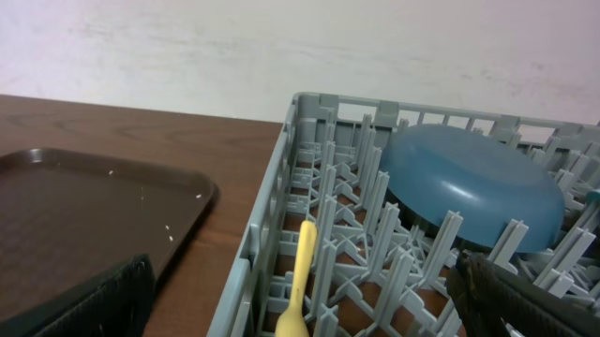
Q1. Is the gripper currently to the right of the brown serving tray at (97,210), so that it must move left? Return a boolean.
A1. true

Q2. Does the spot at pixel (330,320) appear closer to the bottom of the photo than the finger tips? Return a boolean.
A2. true

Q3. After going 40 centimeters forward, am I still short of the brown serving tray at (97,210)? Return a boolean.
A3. false

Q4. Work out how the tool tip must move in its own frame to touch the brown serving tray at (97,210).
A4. left 23.3 centimeters, then down 11.9 centimeters, then forward 22.4 centimeters

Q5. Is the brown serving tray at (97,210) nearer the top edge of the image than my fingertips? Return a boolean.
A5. true

